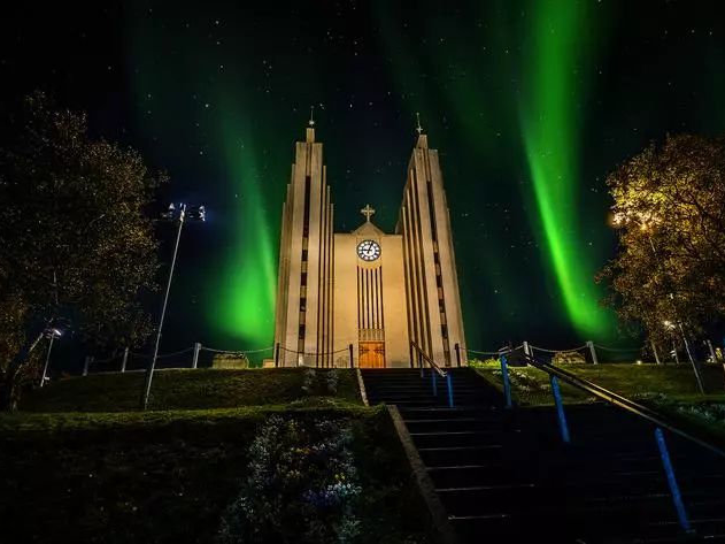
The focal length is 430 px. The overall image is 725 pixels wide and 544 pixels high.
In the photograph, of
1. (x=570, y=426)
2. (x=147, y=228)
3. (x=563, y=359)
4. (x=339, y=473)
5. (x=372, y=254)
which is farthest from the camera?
(x=372, y=254)

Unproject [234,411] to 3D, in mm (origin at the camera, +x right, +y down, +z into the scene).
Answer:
(-2533, 2764, 8526)

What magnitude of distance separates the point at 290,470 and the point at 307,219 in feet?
77.6

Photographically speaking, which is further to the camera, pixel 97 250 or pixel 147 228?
pixel 147 228

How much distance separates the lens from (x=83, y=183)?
11955 millimetres

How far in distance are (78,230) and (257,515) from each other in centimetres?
1037

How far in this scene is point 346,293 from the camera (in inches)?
1160

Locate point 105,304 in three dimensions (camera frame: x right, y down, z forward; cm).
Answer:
(-792, 99, 1323)

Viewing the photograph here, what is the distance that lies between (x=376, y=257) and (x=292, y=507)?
26.3 metres

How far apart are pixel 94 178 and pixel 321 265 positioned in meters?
15.7

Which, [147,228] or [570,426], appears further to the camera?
[147,228]

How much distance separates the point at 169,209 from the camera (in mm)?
14473

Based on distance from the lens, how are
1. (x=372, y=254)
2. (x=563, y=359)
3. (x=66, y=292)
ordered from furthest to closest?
(x=372, y=254) → (x=563, y=359) → (x=66, y=292)

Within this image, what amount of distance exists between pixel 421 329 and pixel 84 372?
17.6 meters

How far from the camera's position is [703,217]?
12.2 m

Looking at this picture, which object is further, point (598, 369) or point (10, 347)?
point (598, 369)

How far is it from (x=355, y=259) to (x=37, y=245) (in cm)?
2124

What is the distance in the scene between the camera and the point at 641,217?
1353 centimetres

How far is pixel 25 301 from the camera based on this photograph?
12.0 meters

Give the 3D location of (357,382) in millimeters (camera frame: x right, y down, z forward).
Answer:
(-146, 3565, 13844)

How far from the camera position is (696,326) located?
42.4 feet

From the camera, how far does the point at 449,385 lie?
10.4 metres

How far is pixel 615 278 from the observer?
47.8 feet
